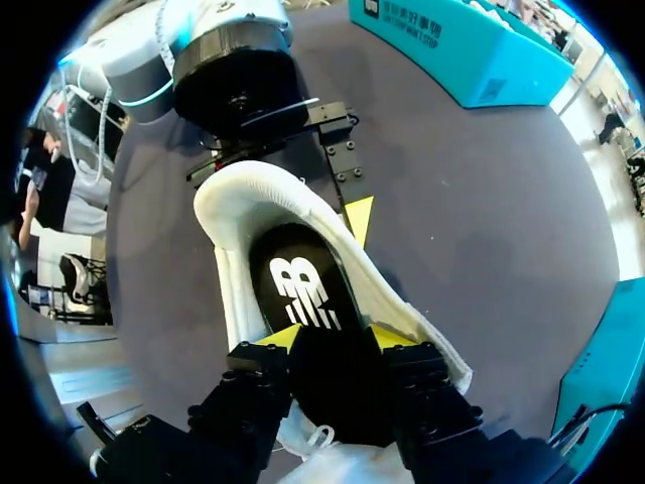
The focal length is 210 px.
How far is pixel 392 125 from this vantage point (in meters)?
0.197

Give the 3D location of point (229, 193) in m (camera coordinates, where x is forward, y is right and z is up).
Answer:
(0.074, -0.042, 0.022)

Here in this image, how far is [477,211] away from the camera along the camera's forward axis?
0.174 metres

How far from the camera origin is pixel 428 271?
0.170m

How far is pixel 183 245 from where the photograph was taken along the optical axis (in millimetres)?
198

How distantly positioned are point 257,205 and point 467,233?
17.8 cm

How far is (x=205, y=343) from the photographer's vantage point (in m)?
0.177

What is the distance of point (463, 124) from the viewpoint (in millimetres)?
191

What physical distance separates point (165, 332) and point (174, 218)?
14.3cm

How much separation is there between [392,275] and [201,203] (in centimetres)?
14.9

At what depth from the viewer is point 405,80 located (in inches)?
8.25

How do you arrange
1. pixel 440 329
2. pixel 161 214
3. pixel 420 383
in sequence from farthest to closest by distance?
pixel 161 214
pixel 440 329
pixel 420 383

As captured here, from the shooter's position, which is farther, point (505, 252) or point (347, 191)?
point (505, 252)

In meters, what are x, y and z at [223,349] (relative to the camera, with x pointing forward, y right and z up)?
(0.175, -0.114, -0.102)

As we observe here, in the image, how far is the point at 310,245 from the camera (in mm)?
105

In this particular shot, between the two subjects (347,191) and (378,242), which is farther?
(378,242)

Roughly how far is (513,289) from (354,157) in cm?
19.8
